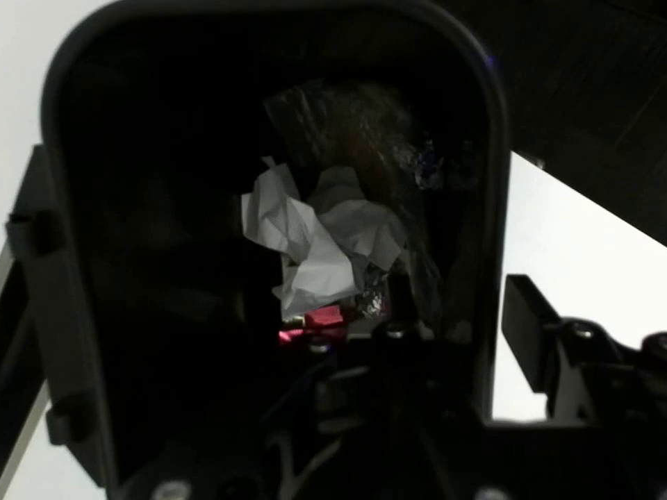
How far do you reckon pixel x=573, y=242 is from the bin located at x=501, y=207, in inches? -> I get 7.1 in.
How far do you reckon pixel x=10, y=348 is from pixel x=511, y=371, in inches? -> I get 12.7 in.
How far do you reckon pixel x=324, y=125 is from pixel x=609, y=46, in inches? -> I get 37.1 in.
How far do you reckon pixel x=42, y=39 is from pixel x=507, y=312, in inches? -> I get 11.8 in.
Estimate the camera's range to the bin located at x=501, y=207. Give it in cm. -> I'd estimate 13.4 cm.
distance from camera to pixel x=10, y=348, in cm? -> The depth is 34.6 cm.
